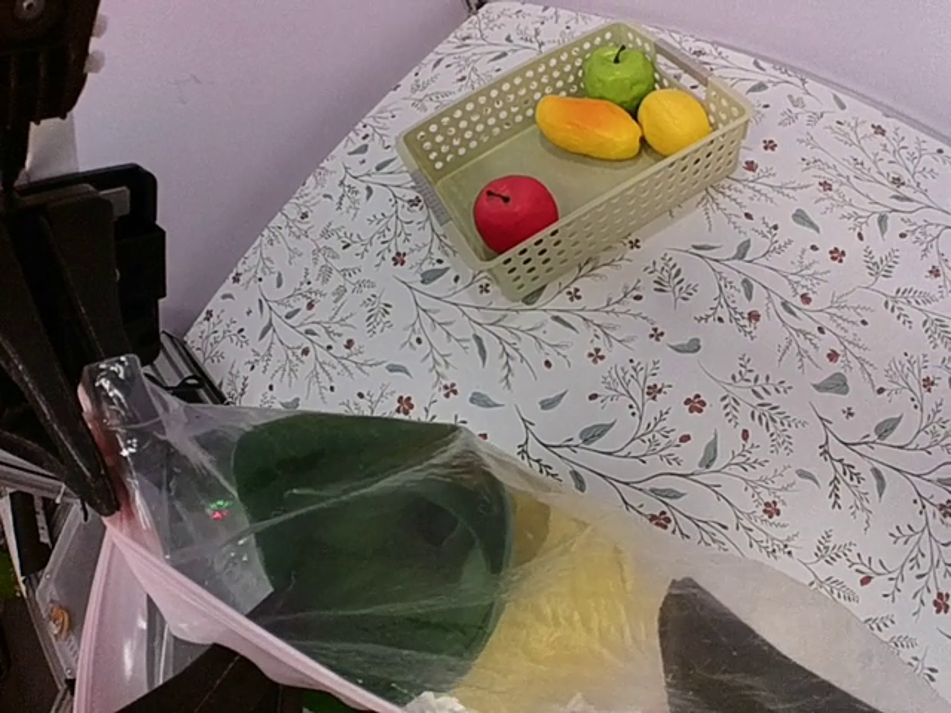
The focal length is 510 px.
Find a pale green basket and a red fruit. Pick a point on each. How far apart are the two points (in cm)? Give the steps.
Pale green basket: pixel (483, 137), depth ≈ 52.4 cm
Red fruit: pixel (516, 207), depth ≈ 41.8 cm
Gap in the image plane ≈ 11.7 cm
Depth gap = 52.4 - 41.8 = 10.6 cm
Total distance = sqrt(gap in the image plane^2 + depth gap^2) = sqrt(11.7^2 + 10.6^2) = 15.8 cm
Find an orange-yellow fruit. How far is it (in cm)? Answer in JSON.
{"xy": [589, 127], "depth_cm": 45.5}
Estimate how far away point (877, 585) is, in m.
0.27
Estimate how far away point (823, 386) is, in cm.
34.4
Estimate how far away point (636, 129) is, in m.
0.45
